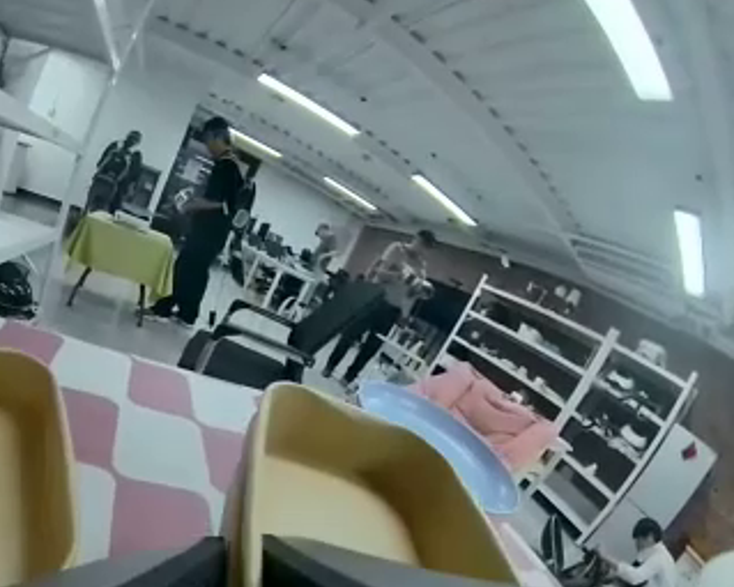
In this picture, how far from the camera is point (51, 81), in meters? Digits only. 2.79
Tell me the distance from the viewpoint to point (403, 132). Report lengths in meters. Digits only. 4.38
Range to point (548, 383), in meters? Digits only. 4.17
Checking: how far is point (56, 585) from my camera right now, in meters? Digits only. 0.04
Work out how far point (511, 130) is from the camera's viewpoint. Report lengths in meters. Digits only. 3.37
What distance separates point (65, 118) from the camera, in meters? Digits only. 3.03
How far would I have to move to get from point (148, 100) to point (56, 585) in a straight line, in meters? Digits only. 5.38
Compute the depth of point (148, 100) in camera coordinates. Report lengths in meters. Digits only. 3.85
